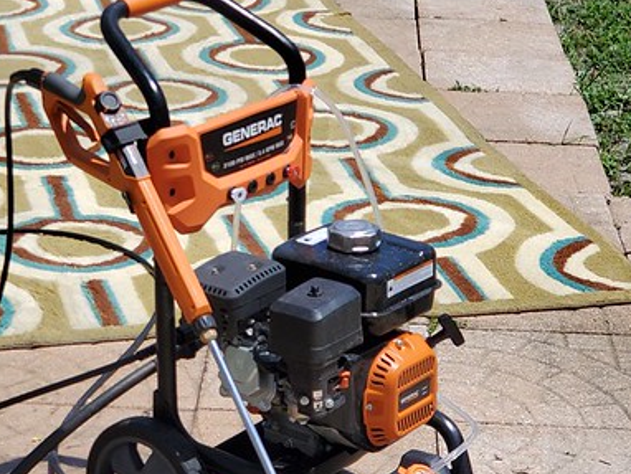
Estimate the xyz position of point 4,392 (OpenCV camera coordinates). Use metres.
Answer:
(-0.76, 0.38, 3.76)

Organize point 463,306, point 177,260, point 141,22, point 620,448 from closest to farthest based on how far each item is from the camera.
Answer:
point 177,260 → point 620,448 → point 463,306 → point 141,22

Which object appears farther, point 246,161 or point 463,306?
point 463,306

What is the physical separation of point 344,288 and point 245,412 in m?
0.31

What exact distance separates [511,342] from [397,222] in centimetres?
87

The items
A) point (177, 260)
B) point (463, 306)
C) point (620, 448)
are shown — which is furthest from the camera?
point (463, 306)

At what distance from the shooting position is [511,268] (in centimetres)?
450

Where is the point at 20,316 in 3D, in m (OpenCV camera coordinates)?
(-0.80, 0.21, 4.15)

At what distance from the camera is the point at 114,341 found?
4036 millimetres

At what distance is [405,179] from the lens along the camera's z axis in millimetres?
5184

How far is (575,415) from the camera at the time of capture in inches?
145

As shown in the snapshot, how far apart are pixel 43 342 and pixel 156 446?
113 cm

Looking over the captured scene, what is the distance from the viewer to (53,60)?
6.27 metres

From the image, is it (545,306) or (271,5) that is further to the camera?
(271,5)

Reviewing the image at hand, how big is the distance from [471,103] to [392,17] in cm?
117

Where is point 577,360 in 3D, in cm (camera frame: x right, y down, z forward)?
(65, 31, 397)

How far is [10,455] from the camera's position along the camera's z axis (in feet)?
11.4

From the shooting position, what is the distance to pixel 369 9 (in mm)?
7094

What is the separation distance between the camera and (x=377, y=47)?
6557 millimetres

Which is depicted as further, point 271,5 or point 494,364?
point 271,5

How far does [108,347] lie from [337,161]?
1552 mm

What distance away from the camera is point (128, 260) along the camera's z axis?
455 cm

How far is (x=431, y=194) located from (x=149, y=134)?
7.85ft
